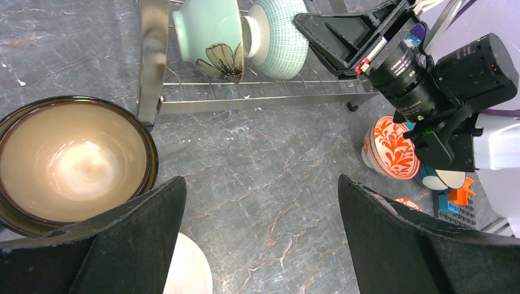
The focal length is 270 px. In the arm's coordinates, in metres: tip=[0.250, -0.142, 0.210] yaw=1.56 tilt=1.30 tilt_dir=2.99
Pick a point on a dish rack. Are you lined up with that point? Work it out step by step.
Dish rack: at (178, 91)
Going straight down, the gripper lands at: (186, 220)
Offset right in the picture ≈ -0.029 m
Offset up in the picture ≈ 0.169 m
Picture right, in the arm's axes = (cos(yaw), sin(yaw)) = (cos(1.56), sin(1.56)) = (0.011, 1.000)
Picture up, in the arm's axes = (-sin(yaw), cos(yaw)) = (-1.000, 0.011)
Move = offset right × picture right + offset up × picture up = -0.029 × (0.011, 1.000) + 0.169 × (-1.000, 0.011) = (-0.169, -0.027) m
New position = tip + move = (0.250, -0.142) + (-0.169, -0.027) = (0.081, -0.169) m
Length of the move = √((-0.169)² + (-0.027)²) = 0.171 m
Lined up (within 0.02 m)? 0.171 ≥ 0.02, so no
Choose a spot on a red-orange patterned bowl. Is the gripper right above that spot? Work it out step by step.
Red-orange patterned bowl: at (398, 157)
Going straight down, the gripper lands at: (186, 220)
Offset right in the picture ≈ 0.371 m
Offset up in the picture ≈ 0.127 m
Picture right, in the arm's axes = (cos(yaw), sin(yaw)) = (cos(1.56), sin(1.56)) = (0.011, 1.000)
Picture up, in the arm's axes = (-sin(yaw), cos(yaw)) = (-1.000, 0.011)
Move = offset right × picture right + offset up × picture up = 0.371 × (0.011, 1.000) + 0.127 × (-1.000, 0.011) = (-0.123, 0.372) m
New position = tip + move = (0.250, -0.142) + (-0.123, 0.372) = (0.127, 0.230) m
Length of the move = √((-0.123)² + 0.372²) = 0.392 m
Lined up (within 0.02 m)? 0.392 ≥ 0.02, so no
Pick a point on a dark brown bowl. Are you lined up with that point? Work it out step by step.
Dark brown bowl: at (31, 223)
Going straight down, the gripper lands at: (186, 220)
Offset right in the picture ≈ -0.129 m
Offset up in the picture ≈ -0.015 m
Picture right, in the arm's axes = (cos(yaw), sin(yaw)) = (cos(1.56), sin(1.56)) = (0.011, 1.000)
Picture up, in the arm's axes = (-sin(yaw), cos(yaw)) = (-1.000, 0.011)
Move = offset right × picture right + offset up × picture up = -0.129 × (0.011, 1.000) + (-0.015) × (-1.000, 0.011) = (0.014, -0.129) m
New position = tip + move = (0.250, -0.142) + (0.014, -0.129) = (0.264, -0.271) m
Length of the move = √(0.014² + (-0.129)²) = 0.130 m
Lined up (within 0.02 m)? 0.130 ≥ 0.02, so no
